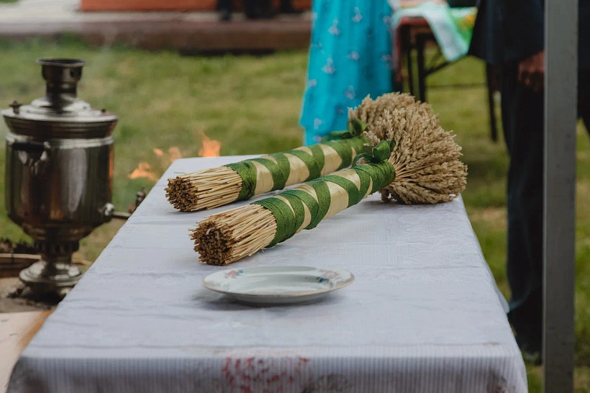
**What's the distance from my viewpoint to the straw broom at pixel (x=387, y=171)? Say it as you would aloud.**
seven feet

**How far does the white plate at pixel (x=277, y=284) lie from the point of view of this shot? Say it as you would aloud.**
six feet

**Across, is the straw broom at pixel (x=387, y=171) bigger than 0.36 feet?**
yep

